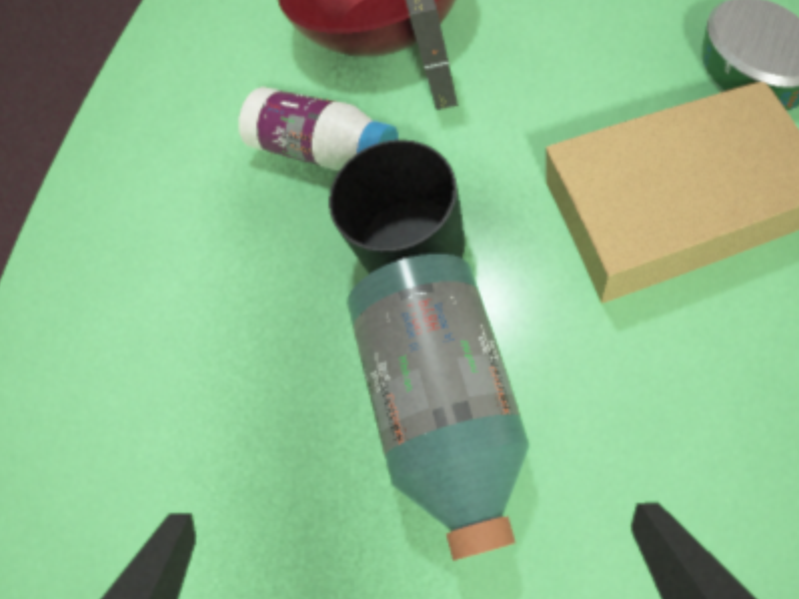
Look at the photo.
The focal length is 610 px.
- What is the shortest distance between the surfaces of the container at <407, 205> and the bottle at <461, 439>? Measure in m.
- About 0.01 m.
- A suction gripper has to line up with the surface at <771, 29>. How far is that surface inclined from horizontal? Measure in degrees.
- About 0°.
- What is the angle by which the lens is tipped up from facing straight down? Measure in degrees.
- About 25°.
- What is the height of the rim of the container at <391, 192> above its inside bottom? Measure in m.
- About 0.06 m.
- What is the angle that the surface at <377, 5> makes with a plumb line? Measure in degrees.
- About 89°.
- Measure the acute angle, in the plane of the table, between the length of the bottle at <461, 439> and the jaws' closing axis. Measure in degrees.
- About 77°.
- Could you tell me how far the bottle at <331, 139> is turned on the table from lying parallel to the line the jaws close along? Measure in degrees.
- About 28°.
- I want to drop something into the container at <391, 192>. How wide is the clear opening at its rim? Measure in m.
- About 0.06 m.
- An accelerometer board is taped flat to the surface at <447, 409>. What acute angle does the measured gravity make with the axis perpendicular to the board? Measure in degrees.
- About 5°.
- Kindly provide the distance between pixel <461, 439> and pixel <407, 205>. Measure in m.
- About 0.17 m.
